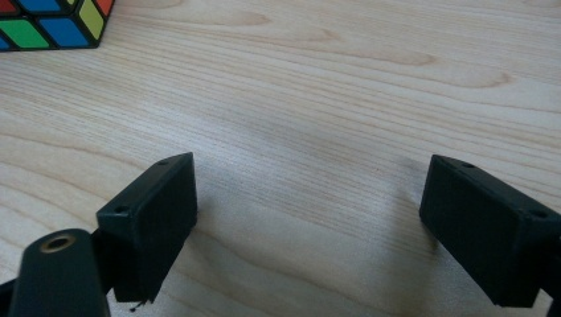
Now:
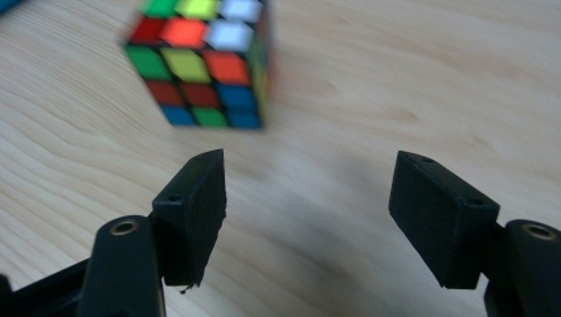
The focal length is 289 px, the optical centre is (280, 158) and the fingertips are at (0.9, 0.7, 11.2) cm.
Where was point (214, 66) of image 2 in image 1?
out of view
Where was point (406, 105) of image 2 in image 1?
[260, 10]
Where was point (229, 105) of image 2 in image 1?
[31, 8]
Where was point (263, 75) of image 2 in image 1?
out of view
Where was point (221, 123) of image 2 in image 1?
[43, 42]
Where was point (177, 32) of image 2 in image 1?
out of view
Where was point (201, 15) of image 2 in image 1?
out of view
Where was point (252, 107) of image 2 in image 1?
[62, 10]
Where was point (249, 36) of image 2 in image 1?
out of view
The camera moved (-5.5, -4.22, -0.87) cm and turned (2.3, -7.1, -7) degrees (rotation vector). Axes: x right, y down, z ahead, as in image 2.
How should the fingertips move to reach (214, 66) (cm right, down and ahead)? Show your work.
In image 1: out of view, so can't triangulate
Depth by eye: about 12.3 cm
Right of the camera = (x - centre x) * depth / focal length = (214 - 280) * 12.3 / 289 = -2.8 cm
Down from the camera = (y - centre y) * depth / focal length = (66 - 158) * 12.3 / 289 = -3.9 cm
Offset = (right, down, depth) - fingertips = (-2.8, -3.9, 12.3) - (0.9, 0.7, 11.2) = (-3.7, -4.6, 1.1) cm
Would the fingertips close on that exact spot? no
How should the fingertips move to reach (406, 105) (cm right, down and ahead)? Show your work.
In image 1: (260, 10)
Lens distortion: small
With the camera's turn undone = (260, 10) rotated by (-2.3, 7.1, 7) degrees = (313, 25)
Parallax in x = 313 - 406 = -93 px
Pixels from centre = 313 - 280 = 33 px
Depth = (focal length * move right - pixels from centre * move ahead) / parallax = (289 * (-5.5) - 33 * (-0.87)) / (-93) = (-1589.5 - (-28.71)) / (-93) = -1560.79 / (-93) = 16.8 cm
Right of the camera = (x - centre x) * depth / focal length = (406 - 280) * 16.8 / 289 = 7.3 cm
Down from the camera = (y - centre y) * depth / focal length = (105 - 158) * 16.8 / 289 = -3.1 cm
Offset = (right, down, depth) - fingertips = (7.3, -3.1, 16.8) - (0.9, 0.7, 11.2) = (6.4, -3.8, 5.6) cm
Would the fingertips close on that exact spot? no
